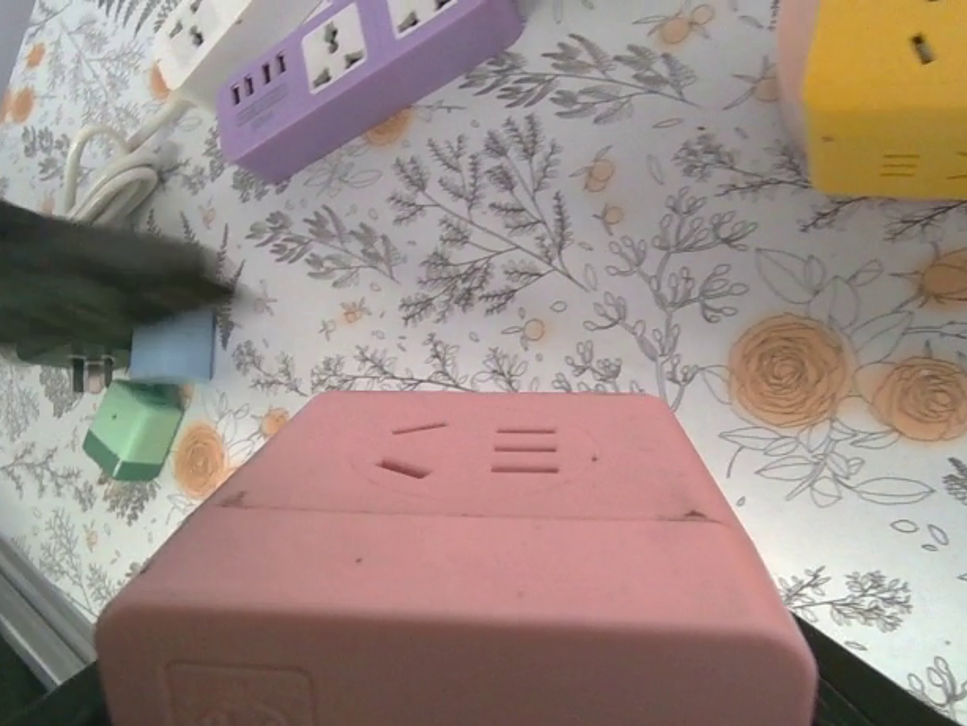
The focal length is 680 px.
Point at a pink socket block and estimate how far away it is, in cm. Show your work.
Position in the image: (466, 581)
Edges: (140, 574), (766, 574)
Apparent size = 766 - 140 = 626 px
Real size ≈ 5.5 cm
Distance = focal length · real size / apparent size = 680 · 5.5 / 626 = 6.0 cm
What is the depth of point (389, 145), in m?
0.330
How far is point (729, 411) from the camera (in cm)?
23.8
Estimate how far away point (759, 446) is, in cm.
23.1
